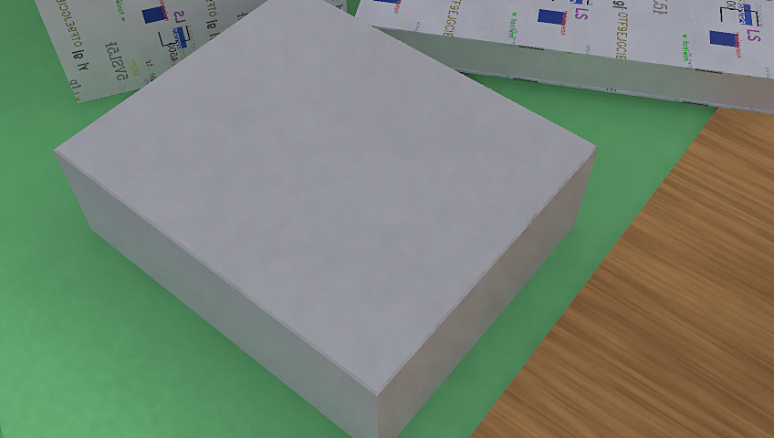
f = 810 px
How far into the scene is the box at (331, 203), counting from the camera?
It's roughly 27.0 cm from the lens.
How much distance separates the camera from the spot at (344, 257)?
Roughly 25.7 cm.
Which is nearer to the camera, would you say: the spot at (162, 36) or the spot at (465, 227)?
The nearer one is the spot at (465, 227).
